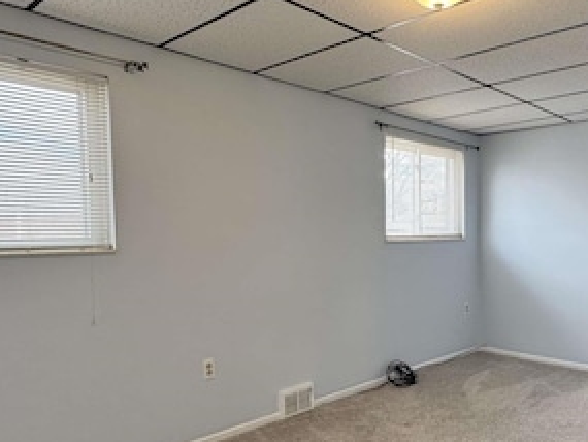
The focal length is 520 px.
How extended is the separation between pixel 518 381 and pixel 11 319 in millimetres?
3601

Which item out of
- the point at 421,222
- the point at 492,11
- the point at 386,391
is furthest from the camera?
the point at 421,222

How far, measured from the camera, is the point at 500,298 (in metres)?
5.05

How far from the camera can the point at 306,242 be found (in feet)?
12.4

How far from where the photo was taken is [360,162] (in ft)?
13.6

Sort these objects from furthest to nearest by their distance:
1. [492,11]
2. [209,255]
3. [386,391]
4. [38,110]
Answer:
[386,391], [209,255], [38,110], [492,11]

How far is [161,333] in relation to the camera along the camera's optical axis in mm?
3110

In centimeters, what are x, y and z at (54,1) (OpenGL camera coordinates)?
(-100, 95, -262)

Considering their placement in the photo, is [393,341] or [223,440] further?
[393,341]

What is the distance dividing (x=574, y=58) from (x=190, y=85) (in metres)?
2.25

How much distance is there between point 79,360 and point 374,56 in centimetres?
228

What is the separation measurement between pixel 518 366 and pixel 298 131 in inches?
116

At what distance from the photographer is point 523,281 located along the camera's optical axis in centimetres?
486

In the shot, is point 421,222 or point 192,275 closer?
point 192,275

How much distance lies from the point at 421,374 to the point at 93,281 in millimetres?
2795

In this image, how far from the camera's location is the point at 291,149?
12.2 feet

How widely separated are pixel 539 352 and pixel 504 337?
0.40 meters

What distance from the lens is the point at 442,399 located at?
3.73 meters

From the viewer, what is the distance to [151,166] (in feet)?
10.2

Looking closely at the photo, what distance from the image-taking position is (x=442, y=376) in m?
4.30

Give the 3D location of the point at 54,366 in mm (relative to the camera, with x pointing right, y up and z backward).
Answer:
(-1119, -729, -2764)

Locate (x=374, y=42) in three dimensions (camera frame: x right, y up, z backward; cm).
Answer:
(47, 95, -285)
